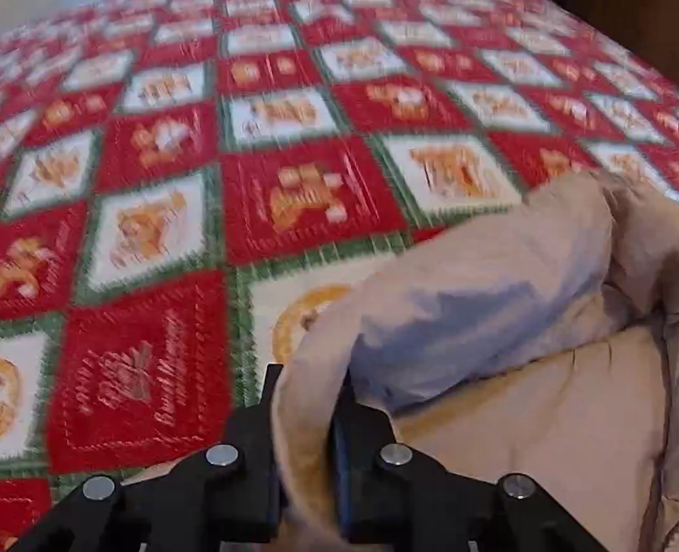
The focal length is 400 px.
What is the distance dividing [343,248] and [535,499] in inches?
6.26

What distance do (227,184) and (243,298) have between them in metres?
0.085

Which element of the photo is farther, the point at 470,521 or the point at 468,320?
the point at 468,320

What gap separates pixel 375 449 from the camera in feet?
0.270

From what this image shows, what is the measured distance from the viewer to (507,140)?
0.280 metres

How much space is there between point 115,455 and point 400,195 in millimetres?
201

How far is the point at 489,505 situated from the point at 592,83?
0.512m

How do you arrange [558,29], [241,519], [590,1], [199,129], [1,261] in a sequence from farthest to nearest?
[590,1] > [558,29] > [199,129] > [1,261] > [241,519]

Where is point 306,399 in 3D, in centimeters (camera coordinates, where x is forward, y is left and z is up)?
(9.2, 0.7, -2.9)

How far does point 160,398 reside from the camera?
0.522 feet

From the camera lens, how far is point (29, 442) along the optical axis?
0.455 ft

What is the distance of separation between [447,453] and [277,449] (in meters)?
0.079

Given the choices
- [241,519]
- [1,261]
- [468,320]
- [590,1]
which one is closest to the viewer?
[241,519]

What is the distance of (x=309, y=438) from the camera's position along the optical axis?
88mm

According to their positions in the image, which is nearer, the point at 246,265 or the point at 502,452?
the point at 502,452

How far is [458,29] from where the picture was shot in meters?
0.451

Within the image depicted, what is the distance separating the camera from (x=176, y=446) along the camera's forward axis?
148mm

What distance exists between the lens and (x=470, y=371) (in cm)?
13.9

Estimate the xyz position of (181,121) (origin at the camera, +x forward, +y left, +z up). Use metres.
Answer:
(0.284, 0.122, 0.122)

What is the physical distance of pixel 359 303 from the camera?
110mm

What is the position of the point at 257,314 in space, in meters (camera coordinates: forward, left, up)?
(0.184, 0.038, -0.018)

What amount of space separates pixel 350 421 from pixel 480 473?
0.070 metres
